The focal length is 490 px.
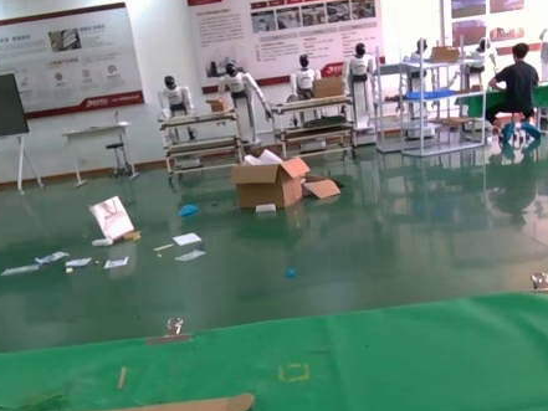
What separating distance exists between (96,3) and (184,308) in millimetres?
5393

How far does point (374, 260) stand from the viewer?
322.8cm

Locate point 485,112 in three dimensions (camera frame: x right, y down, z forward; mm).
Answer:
(2640, -1161, 6102)

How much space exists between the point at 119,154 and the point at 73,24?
5.874ft

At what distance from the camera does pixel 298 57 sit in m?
7.096

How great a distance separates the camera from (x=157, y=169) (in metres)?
7.363

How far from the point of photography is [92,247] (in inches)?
160.73

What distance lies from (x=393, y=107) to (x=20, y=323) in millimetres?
5738

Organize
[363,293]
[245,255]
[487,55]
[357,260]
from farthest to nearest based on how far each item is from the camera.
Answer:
[487,55] → [245,255] → [357,260] → [363,293]

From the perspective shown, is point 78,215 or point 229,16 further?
point 229,16

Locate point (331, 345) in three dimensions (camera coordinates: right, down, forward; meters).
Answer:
(0.080, 0.197, 0.669)

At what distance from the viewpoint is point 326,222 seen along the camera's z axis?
4.127 meters

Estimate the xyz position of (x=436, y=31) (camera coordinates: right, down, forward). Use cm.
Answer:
(226.7, -241.5, 687.9)

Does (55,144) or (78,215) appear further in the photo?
(55,144)

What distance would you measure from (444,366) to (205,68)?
687.5 cm

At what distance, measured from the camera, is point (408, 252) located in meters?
3.292

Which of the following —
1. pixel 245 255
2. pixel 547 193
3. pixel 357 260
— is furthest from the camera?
pixel 547 193

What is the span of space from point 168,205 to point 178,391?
4.824 m

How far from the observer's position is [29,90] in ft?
22.042

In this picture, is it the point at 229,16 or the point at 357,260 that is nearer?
the point at 357,260

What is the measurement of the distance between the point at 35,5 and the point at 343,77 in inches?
165.41

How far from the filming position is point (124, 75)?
6.842 m

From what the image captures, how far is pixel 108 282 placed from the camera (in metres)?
3.305
